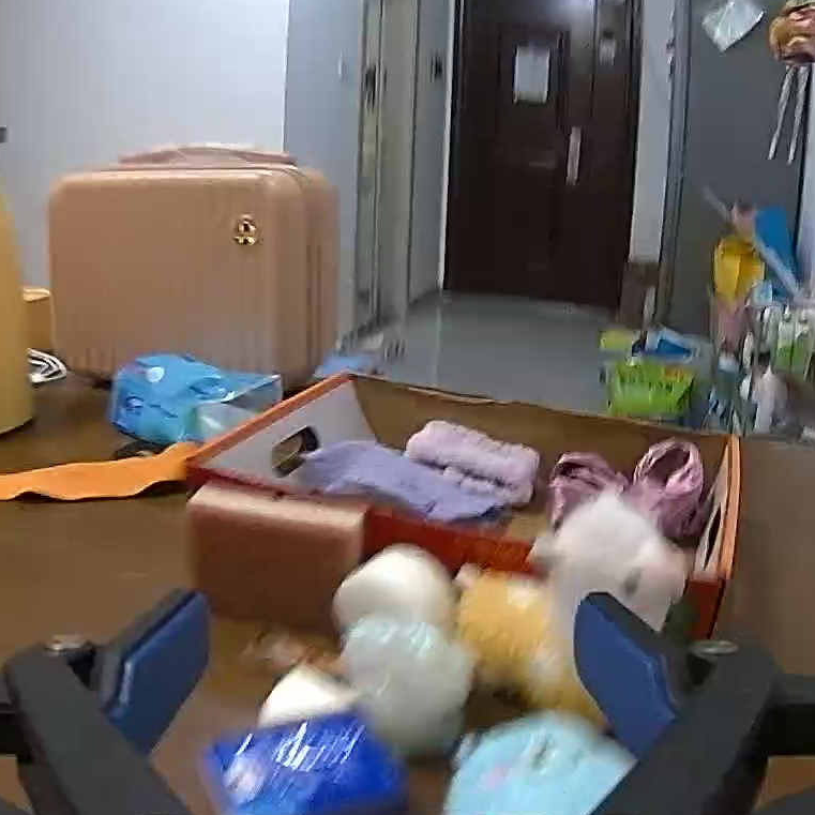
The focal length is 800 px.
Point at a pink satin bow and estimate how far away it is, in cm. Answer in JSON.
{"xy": [662, 488], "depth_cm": 53.4}
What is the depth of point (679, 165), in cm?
286.8
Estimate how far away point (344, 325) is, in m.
3.743
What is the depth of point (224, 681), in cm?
38.9
